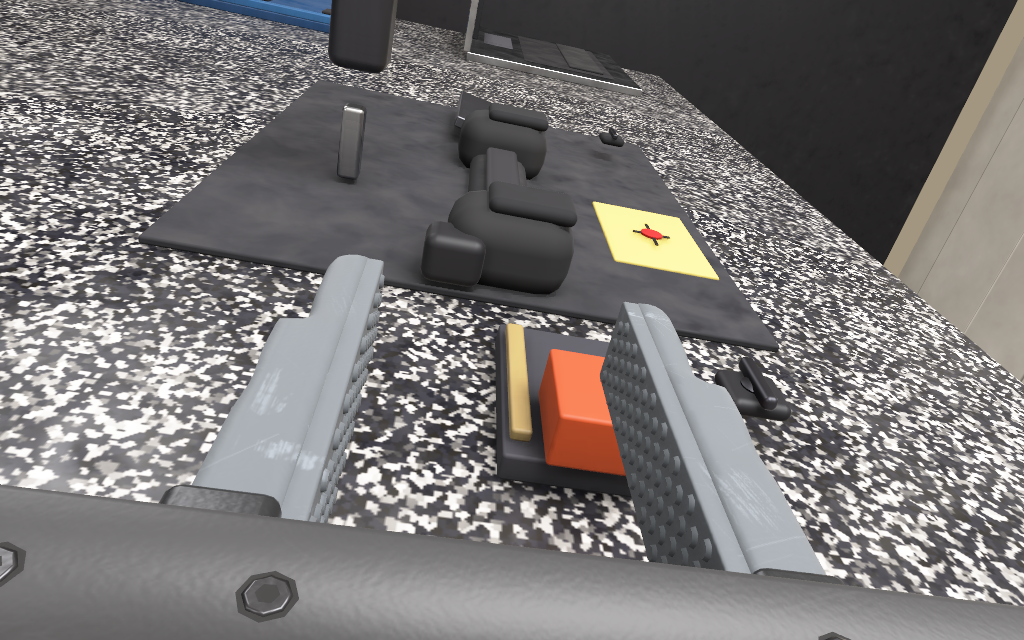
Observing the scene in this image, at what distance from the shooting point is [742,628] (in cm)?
6.3

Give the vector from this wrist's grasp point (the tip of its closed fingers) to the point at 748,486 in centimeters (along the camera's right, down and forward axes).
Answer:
(3.8, 2.4, -5.1)

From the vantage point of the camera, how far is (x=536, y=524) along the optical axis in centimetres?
29.8

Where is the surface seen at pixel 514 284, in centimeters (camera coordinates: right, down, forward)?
(0.2, -2.4, 46.9)

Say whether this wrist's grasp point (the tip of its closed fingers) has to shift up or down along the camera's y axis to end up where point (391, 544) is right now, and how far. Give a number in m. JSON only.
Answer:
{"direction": "down", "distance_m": 0.020}

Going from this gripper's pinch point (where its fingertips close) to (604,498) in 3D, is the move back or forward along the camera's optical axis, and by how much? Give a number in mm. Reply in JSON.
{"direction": "forward", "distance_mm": 169}

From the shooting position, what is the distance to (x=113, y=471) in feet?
0.903

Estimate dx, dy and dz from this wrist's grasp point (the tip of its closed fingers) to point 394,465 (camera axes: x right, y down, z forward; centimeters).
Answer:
(-4.9, 6.5, 15.9)

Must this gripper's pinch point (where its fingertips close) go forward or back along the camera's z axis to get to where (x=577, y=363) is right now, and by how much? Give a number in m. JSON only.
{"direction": "forward", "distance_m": 0.178}

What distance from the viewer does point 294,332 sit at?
0.370 feet

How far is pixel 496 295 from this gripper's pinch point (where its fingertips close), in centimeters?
31.3

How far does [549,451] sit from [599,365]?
0.176ft

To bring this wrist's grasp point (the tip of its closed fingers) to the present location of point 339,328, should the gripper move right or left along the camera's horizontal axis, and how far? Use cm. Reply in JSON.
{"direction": "left", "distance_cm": 2.5}

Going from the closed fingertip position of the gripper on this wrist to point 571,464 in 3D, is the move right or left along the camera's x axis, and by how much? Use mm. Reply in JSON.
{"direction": "right", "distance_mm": 29}

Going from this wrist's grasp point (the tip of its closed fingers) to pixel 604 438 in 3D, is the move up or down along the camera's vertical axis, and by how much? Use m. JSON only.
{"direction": "down", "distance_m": 0.050}

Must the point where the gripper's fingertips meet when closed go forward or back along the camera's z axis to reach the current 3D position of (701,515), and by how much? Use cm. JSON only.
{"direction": "back", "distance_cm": 5.6}

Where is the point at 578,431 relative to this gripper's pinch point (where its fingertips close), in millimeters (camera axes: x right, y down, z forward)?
(31, 47, 143)

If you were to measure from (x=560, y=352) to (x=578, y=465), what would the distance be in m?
0.058

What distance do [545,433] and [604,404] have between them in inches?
1.21

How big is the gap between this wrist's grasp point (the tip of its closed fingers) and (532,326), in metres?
0.299
